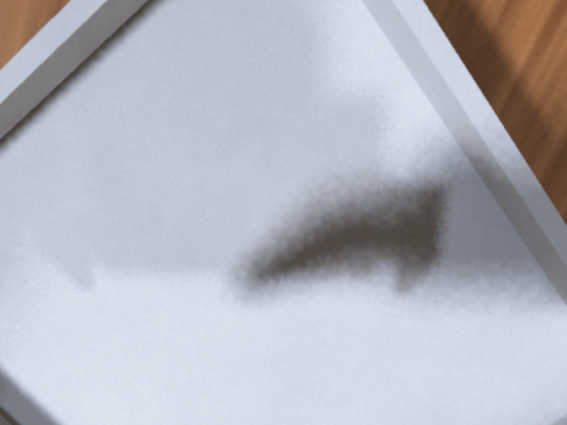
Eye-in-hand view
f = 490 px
[request] please estimate depth for the tray at (243,284)
Answer in a sentence.
[reply] Looking through the camera, the tray at (243,284) is about 154 mm away.
[request] I want to know how far point (288,152) is from the camera. Answer in a sentence.
[reply] From the lens, point (288,152) is about 145 mm away.
[request] What's the camera's distance to point (499,98)? Answer in a sentence.
[reply] The depth of point (499,98) is 146 mm.
[request] What depth would a depth sensor at the camera report for point (214,231)? Answer in a sentence.
[reply] The depth of point (214,231) is 149 mm.
